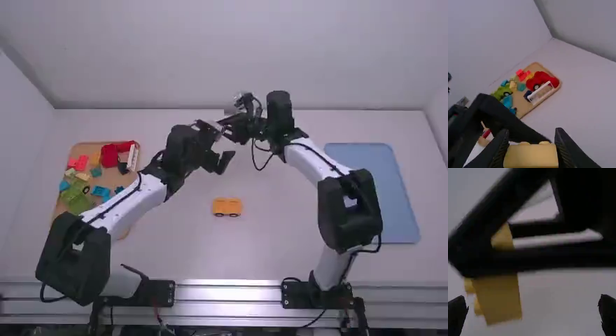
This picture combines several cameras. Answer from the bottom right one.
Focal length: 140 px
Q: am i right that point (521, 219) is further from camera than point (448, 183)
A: Yes
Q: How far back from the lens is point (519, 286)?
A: About 31.6 cm
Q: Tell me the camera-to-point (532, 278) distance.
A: About 32.9 cm
